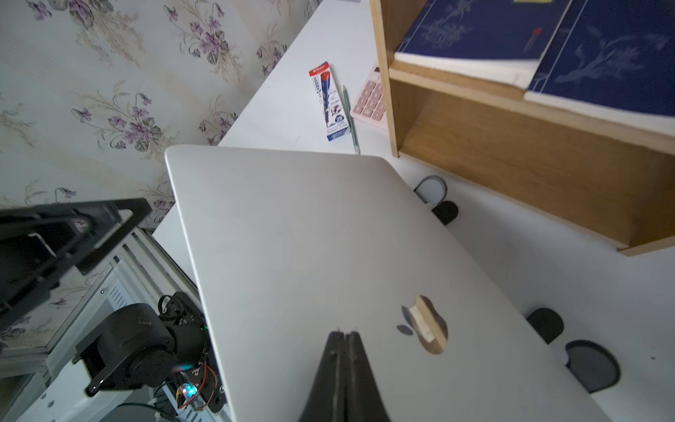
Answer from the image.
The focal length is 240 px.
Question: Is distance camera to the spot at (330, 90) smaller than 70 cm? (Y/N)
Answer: Y

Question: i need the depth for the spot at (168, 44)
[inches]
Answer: about 18.3 in

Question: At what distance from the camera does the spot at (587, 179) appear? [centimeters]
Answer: about 30.3 cm

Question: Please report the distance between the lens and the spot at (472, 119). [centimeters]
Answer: about 37.5 cm

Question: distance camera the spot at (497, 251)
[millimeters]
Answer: about 323 mm

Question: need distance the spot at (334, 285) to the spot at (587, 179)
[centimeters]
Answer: about 37.8 cm

